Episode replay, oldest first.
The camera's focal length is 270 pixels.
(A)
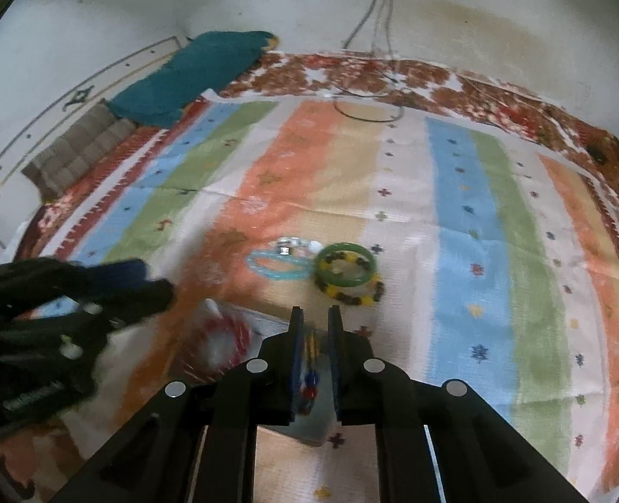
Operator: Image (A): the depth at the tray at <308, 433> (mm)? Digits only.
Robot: 156
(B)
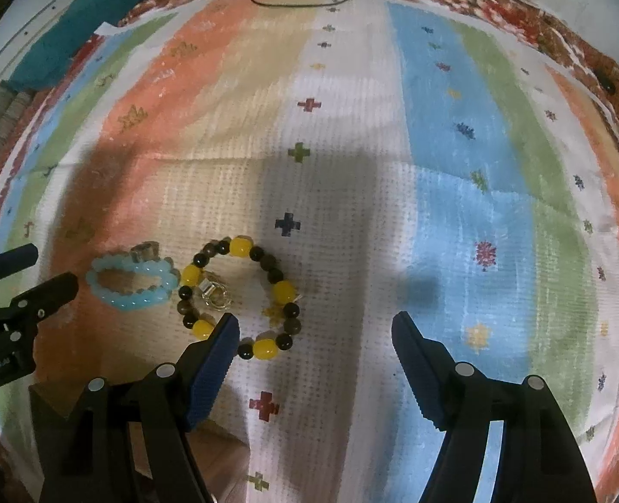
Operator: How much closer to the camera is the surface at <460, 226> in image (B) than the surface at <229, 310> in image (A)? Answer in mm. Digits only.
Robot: 66
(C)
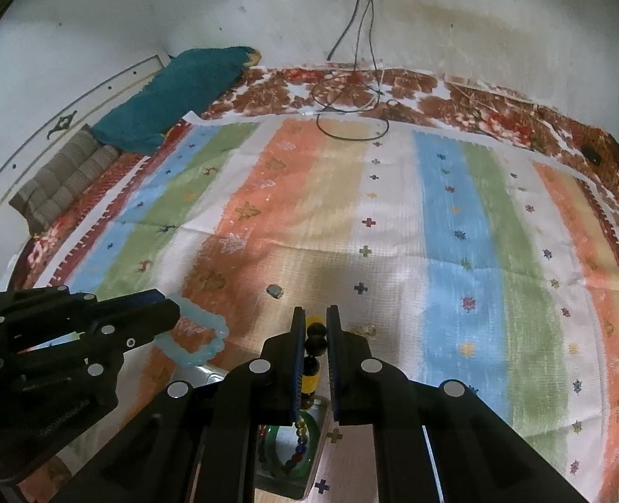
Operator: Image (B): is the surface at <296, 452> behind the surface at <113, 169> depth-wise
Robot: no
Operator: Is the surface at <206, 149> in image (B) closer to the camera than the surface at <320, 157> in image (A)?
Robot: yes
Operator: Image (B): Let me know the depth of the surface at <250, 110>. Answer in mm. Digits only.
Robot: 202
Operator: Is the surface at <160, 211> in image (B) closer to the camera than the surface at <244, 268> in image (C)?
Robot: yes
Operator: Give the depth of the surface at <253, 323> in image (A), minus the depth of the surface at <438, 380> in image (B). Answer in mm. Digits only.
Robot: 162
